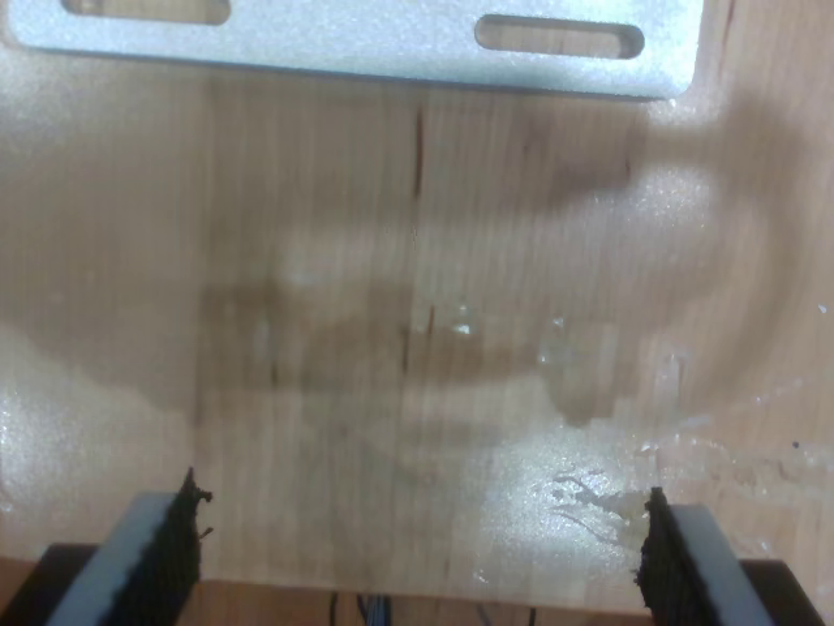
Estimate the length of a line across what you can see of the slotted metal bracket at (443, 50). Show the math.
Real size ≈ 12.2 cm
Edges: (42, 50), (697, 50)
Size in pixels = 697 − 42 = 655 px
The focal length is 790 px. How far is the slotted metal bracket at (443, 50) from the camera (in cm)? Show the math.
Distance from the camera = focal length × real size / size in pixels = 790 × 12.2 / 655 = 14.7 cm
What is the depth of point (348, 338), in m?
0.16
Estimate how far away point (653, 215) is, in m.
0.16
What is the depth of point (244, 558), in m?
0.17
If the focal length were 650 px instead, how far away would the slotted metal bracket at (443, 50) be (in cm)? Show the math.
Distance from the camera = focal length × real size / size in pixels = 650 × 12.2 / 655 = 12.1 cm
